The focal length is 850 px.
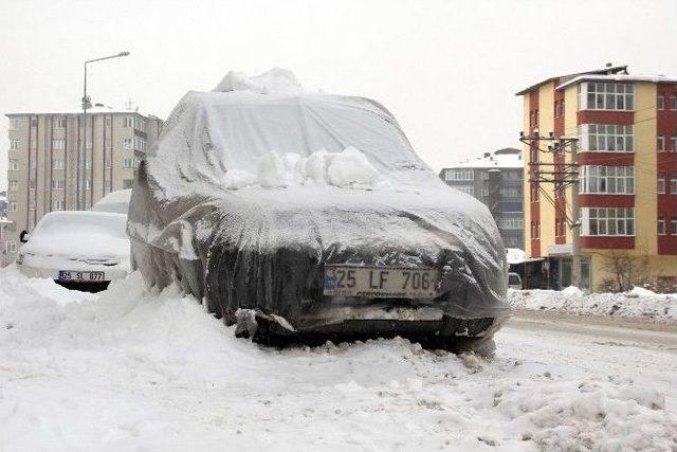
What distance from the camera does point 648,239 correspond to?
56.5 metres

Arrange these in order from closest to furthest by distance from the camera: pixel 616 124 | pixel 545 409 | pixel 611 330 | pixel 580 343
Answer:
pixel 545 409 → pixel 580 343 → pixel 611 330 → pixel 616 124

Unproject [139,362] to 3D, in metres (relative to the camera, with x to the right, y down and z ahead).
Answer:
(-1.03, 0.71, 4.39)

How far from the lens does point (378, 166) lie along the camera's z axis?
19.6 feet

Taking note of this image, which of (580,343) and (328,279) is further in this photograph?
(580,343)

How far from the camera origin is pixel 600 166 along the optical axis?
5662cm

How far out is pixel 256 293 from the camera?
4.69 meters

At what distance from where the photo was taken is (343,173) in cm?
526

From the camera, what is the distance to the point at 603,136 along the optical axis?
184 ft

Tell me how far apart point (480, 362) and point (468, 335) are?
0.24 metres

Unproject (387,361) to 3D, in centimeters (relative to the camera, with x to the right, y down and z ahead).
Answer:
(26, 73, 456)

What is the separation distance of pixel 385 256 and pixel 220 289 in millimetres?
949

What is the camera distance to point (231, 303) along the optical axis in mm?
4758

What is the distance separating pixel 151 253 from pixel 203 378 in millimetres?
2020

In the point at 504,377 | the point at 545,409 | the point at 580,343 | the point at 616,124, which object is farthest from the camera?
the point at 616,124

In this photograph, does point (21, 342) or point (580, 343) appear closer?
point (21, 342)

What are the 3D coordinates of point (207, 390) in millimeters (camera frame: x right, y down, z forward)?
(-626, 785, 4062)

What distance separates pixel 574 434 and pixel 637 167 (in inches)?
2269

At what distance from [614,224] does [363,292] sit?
55099 millimetres

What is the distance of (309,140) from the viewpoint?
602 centimetres

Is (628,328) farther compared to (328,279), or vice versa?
(628,328)

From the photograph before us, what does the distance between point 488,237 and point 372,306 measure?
38.7 inches

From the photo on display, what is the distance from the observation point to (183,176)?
19.1ft
